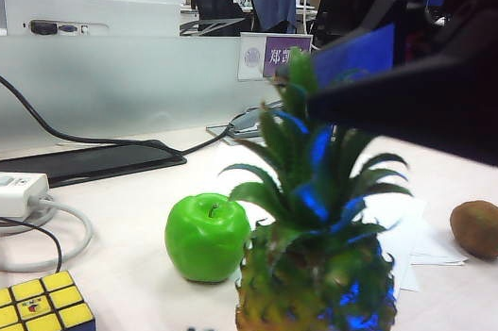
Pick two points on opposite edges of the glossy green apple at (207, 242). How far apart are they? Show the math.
Physical size ≈ 7.9 cm
Edge pixels: (207, 193), (207, 281)
Apparent size = 281 − 193 = 88 px
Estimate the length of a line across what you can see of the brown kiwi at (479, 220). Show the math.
Physical size ≈ 6.3 cm
Edge pixels: (470, 201), (497, 255)
Apparent size = √((497 − 470)² + (255 − 201)²) = 60 px
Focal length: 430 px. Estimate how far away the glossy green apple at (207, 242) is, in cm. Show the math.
Distance from the camera = focal length × physical size ÷ apparent size = 430 × 7.9 ÷ 88 = 38.6 cm
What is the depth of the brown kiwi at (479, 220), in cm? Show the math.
Distance from the camera = focal length × physical size ÷ apparent size = 430 × 6.3 ÷ 60 = 45.1 cm
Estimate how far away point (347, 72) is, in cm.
22.5
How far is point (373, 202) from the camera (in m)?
0.576
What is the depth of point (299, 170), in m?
0.211
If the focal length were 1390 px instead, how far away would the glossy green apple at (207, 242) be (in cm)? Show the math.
Distance from the camera = focal length × physical size ÷ apparent size = 1390 × 7.9 ÷ 88 = 124.8 cm
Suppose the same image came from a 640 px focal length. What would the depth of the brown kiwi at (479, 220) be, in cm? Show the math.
Distance from the camera = focal length × physical size ÷ apparent size = 640 × 6.3 ÷ 60 = 67.2 cm
